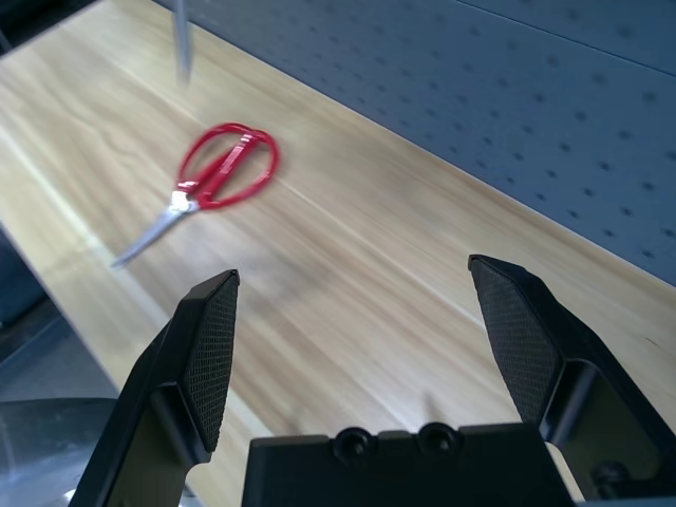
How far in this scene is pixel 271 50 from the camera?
1.286 feet

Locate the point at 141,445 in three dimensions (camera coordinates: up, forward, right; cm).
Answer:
(-3.4, 7.2, -3.4)

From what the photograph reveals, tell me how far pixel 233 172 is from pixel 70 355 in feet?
2.61

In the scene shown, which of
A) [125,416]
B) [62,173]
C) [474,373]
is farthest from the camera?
[62,173]

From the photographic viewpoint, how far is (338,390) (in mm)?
263

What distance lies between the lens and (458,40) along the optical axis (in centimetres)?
23.9

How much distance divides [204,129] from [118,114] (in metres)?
0.10

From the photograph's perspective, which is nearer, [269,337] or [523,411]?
[523,411]

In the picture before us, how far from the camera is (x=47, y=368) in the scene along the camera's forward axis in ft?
2.95

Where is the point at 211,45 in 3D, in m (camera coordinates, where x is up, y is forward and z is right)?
(0.223, 0.444, -0.130)

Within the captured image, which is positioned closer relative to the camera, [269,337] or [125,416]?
[125,416]

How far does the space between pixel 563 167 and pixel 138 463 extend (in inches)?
10.60

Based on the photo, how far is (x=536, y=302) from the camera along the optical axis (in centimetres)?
9.4

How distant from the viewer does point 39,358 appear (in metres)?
0.91

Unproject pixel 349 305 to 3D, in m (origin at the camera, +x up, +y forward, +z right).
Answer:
(-0.036, 0.286, 0.011)

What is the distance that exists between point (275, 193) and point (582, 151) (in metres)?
0.21

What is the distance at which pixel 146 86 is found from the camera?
423 millimetres

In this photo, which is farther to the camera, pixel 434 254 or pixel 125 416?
pixel 434 254

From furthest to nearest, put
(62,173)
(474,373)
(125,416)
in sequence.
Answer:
1. (62,173)
2. (474,373)
3. (125,416)

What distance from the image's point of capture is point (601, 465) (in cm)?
7.1

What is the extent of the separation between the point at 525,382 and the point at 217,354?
0.07 metres

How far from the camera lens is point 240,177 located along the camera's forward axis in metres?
0.35

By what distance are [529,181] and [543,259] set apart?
0.178 ft
